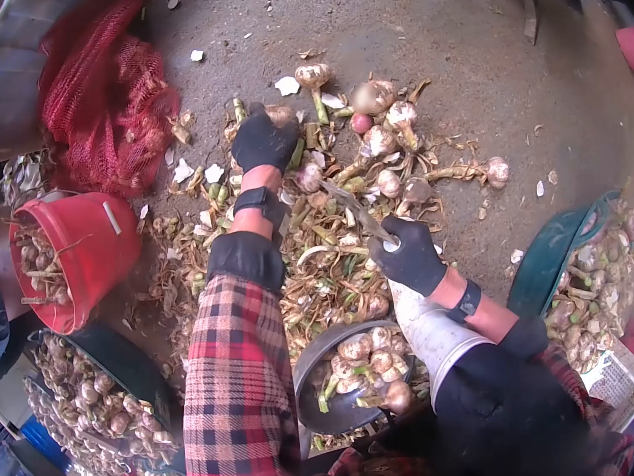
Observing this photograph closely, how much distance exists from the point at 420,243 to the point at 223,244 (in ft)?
0.73

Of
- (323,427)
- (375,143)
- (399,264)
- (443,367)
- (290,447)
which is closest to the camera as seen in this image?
(290,447)

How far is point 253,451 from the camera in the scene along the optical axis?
13.9 centimetres

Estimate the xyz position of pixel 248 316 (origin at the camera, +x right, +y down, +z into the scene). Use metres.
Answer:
(-0.063, 0.072, 0.225)

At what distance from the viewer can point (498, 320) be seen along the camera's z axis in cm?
25.4

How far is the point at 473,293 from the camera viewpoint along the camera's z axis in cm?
27.9

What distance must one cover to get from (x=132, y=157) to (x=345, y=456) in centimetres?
61.4

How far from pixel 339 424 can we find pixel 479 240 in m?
0.49

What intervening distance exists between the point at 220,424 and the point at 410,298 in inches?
13.83

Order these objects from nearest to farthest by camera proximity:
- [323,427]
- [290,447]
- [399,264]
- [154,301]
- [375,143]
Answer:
[290,447] < [399,264] < [375,143] < [323,427] < [154,301]

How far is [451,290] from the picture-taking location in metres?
0.29

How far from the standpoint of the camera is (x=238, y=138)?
1.086 feet

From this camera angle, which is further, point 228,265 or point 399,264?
point 399,264

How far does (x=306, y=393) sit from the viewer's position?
1.564 ft

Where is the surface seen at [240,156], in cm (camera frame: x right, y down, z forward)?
(-10.4, -11.2, 33.3)

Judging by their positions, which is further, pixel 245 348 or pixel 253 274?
pixel 253 274

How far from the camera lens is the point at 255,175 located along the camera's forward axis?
0.31 m

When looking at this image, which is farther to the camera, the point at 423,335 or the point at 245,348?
the point at 423,335

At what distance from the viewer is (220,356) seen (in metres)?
0.19

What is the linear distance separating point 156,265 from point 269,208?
36.2cm

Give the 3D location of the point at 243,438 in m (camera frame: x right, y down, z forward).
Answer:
(-0.053, 0.148, 0.144)

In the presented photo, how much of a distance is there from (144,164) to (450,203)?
0.58m

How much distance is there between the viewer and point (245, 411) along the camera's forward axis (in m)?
0.16
